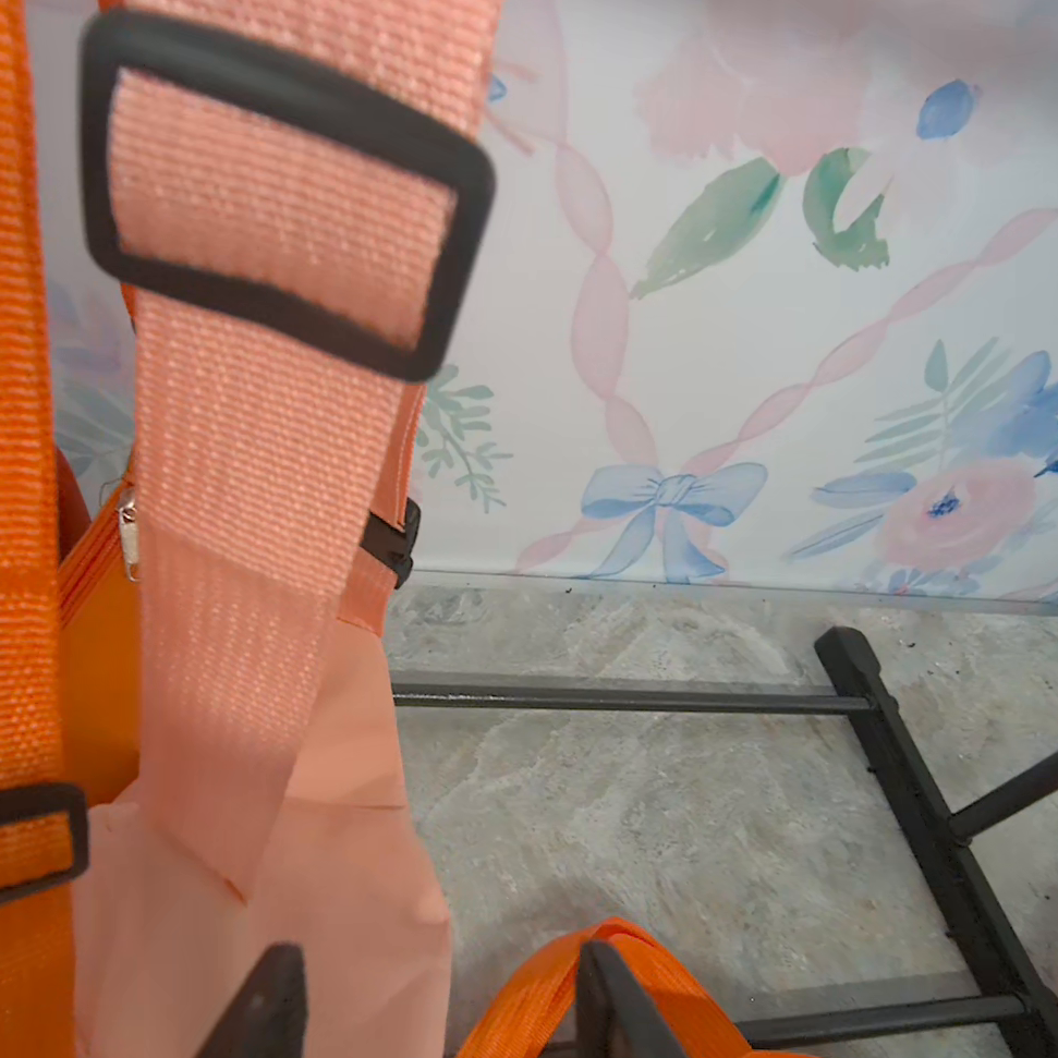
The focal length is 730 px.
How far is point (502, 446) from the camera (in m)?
0.487
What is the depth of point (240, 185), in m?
0.078
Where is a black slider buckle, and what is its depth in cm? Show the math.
Position in the image: (229, 68)
Endpoints: (80, 122), (474, 261)
Span in the image = √((474 - 80)² + (261 - 122)²) = 418 px
Real span ≈ 4.3 cm
Distance from the camera = focal length × real span / span in the image = 730 × 4.3 / 418 = 7.5 cm
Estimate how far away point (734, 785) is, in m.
0.485
